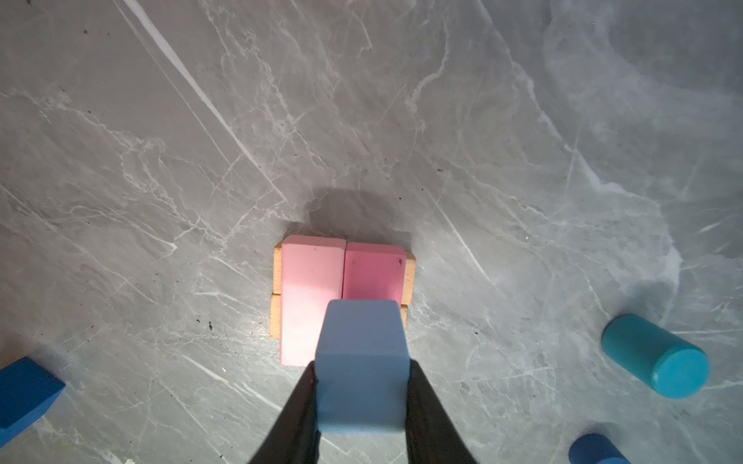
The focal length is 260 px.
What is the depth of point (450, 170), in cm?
14.3
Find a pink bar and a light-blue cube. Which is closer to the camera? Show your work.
Pink bar: pixel (375, 263), depth ≈ 12.2 cm
Light-blue cube: pixel (362, 358), depth ≈ 8.0 cm
Compare the depths: 8.0 < 12.2
Closer to the camera: light-blue cube
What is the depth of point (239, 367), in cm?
16.5
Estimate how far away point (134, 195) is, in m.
0.144
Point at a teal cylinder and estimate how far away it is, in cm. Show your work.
Pixel: (669, 363)
Endpoints: (642, 380), (668, 331)
Apparent size = √((668 - 642)² + (380 - 331)²) = 55 px
Physical size ≈ 2.8 cm
Distance = focal length × physical size / apparent size = 260 × 2.8 / 55 = 13.2 cm
